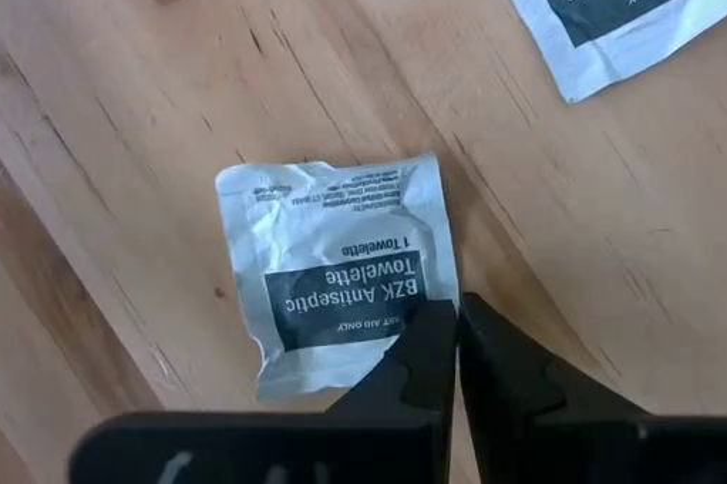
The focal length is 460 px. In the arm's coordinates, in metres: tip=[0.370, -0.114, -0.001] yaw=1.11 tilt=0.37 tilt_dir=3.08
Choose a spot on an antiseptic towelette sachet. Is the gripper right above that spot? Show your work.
Antiseptic towelette sachet: pixel (336, 288)
Where the gripper would land: (463, 323)
Gap right in the image ≈ -0.024 m
Gap up in the image ≈ 0.009 m
Image right, in the arm's axes = (cos(yaw), sin(yaw)) = (cos(1.11), sin(1.11)) = (0.445, 0.896)
Image up, in the arm's axes = (-sin(yaw), cos(yaw)) = (-0.896, 0.445)
Move = gap right · image right + gap up · image up = -0.024 · (0.445, 0.896) + 0.009 · (-0.896, 0.445) = (-0.019, -0.017) m
Goal = tip + move = (0.370, -0.114) + (-0.019, -0.017) = (0.351, -0.131) m
Distance to move = √((-0.019)² + (-0.017)²) = 0.025 m
Lined up (within 0.02 m)? 0.025 ≥ 0.02, so no
